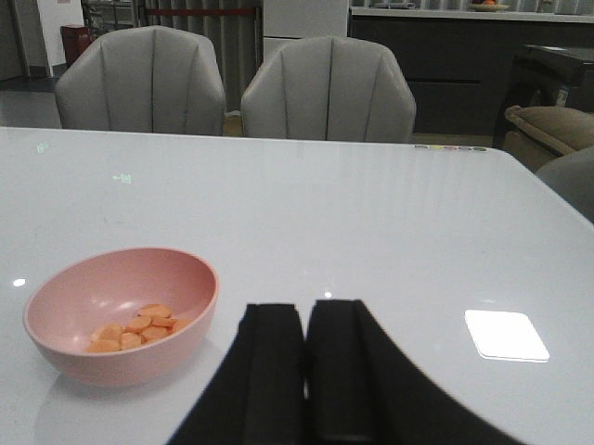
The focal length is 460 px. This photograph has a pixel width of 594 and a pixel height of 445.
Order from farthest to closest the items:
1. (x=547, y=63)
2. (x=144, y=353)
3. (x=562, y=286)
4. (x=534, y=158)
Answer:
(x=547, y=63) → (x=534, y=158) → (x=562, y=286) → (x=144, y=353)

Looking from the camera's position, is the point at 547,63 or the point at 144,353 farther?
the point at 547,63

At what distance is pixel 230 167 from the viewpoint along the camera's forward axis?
2.466 ft

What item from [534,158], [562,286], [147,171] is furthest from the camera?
[534,158]

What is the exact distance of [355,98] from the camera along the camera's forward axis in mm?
1286

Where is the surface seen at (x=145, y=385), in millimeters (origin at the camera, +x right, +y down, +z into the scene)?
(-108, 126, 335)

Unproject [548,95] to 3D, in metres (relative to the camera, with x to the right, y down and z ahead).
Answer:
(0.939, -0.429, 1.708)

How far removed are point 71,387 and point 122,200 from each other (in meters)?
0.335

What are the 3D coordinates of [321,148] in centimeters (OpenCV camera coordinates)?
(5.1, -11.8, 85.5)

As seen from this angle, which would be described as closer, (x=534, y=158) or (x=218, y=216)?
(x=218, y=216)

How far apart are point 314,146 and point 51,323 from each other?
609 millimetres

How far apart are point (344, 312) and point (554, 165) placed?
744 mm

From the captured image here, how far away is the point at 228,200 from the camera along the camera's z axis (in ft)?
2.082

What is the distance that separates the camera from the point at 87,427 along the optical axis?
0.301 meters

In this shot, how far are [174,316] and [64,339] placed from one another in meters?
0.084

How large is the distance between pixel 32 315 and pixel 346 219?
37.3 centimetres

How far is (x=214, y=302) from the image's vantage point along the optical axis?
0.337 metres

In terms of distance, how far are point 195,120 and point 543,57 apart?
4.610ft

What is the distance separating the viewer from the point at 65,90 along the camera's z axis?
126.4cm

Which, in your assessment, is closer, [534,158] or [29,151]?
[29,151]

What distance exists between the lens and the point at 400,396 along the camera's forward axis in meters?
0.078

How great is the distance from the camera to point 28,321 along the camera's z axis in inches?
12.26

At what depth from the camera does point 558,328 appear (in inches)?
16.05
